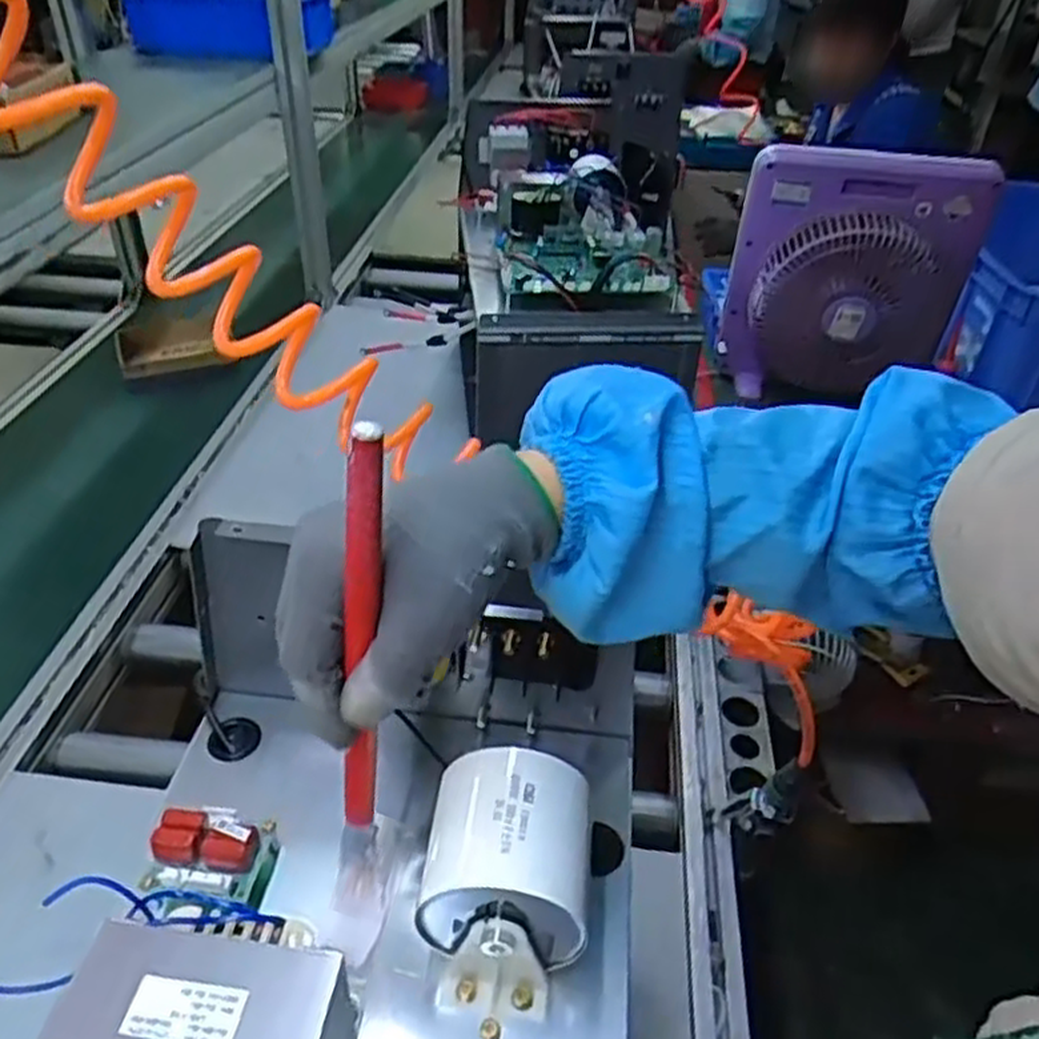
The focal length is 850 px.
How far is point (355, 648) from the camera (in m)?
0.343
